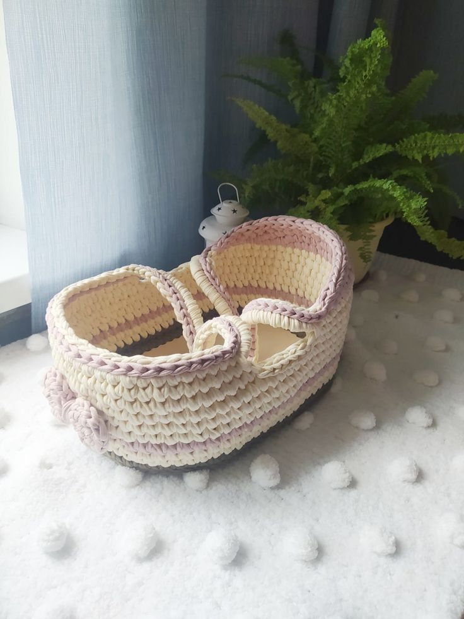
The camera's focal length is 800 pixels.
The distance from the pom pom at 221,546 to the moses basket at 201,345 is 20 cm.
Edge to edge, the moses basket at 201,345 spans 18 cm.
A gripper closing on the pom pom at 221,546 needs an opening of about 3 cm.
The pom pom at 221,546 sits 67 cm from the camera.
